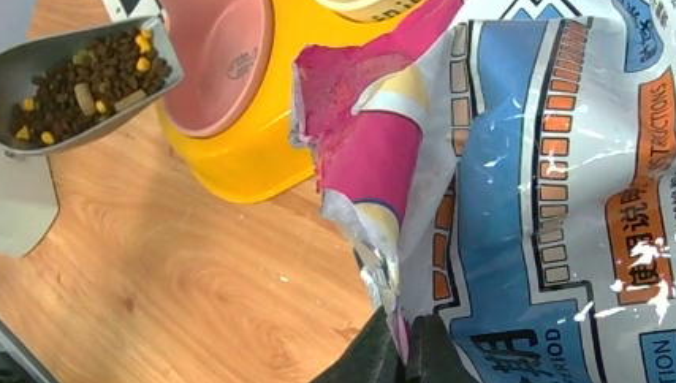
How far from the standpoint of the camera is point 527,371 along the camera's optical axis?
0.160 metres

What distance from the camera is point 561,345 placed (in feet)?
0.514

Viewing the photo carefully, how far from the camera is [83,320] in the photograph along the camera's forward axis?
0.677 m

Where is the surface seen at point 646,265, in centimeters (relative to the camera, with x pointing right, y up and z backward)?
(7.3, -1.7, -15.1)

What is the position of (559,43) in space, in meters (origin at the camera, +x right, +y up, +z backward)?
(0.054, 0.036, -0.160)

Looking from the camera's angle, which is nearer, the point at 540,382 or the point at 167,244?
the point at 540,382

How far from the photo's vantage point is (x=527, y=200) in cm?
15.7

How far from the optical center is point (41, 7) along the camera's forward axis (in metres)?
0.834

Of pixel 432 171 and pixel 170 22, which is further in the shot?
pixel 170 22

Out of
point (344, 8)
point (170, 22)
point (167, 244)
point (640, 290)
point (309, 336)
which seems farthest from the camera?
point (167, 244)

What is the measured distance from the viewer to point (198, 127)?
0.524 m

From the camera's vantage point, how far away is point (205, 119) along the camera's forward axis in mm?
538

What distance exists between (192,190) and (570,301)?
0.470 meters

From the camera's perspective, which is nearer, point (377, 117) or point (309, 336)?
point (377, 117)

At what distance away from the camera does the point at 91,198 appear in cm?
70.1

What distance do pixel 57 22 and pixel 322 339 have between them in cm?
52.5

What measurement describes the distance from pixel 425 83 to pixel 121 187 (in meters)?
0.546

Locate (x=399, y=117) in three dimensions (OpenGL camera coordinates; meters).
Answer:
(0.015, 0.017, -0.157)

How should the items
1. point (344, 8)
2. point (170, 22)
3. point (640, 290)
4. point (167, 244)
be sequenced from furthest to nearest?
1. point (167, 244)
2. point (170, 22)
3. point (344, 8)
4. point (640, 290)

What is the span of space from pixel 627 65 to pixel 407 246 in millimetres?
67

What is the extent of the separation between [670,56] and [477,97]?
0.150 feet

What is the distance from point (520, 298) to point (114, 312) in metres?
0.548

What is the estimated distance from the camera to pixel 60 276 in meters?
0.717
